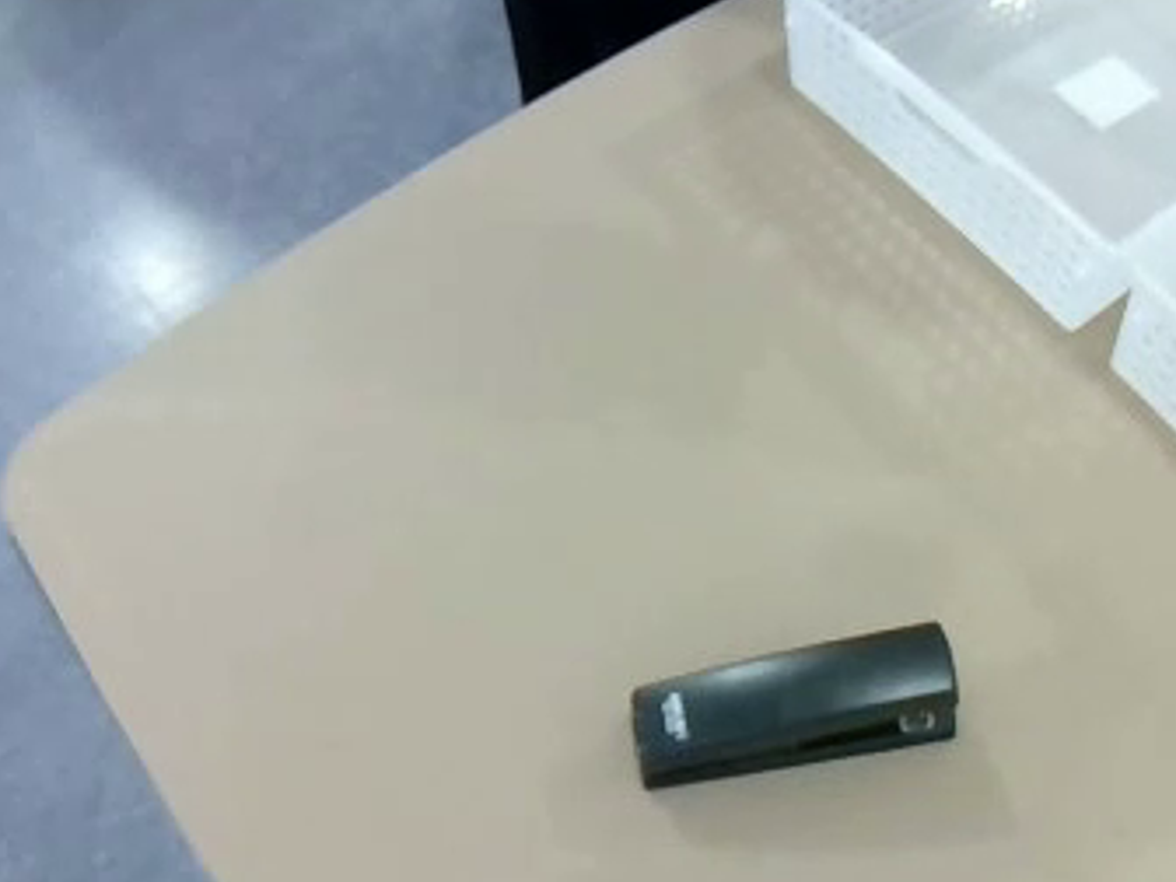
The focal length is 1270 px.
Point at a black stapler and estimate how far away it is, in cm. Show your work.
Location: (866, 694)
Opposite edges: (634, 734), (954, 678)
Size in pixels = √((954 - 634)² + (734 - 678)²) = 325 px
Real size ≈ 11.3 cm
Depth = focal length × real size / size in pixels = 1270 × 11.3 / 325 = 44.2 cm
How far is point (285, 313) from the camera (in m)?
0.55
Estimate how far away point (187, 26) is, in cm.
192.5
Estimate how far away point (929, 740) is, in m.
0.47
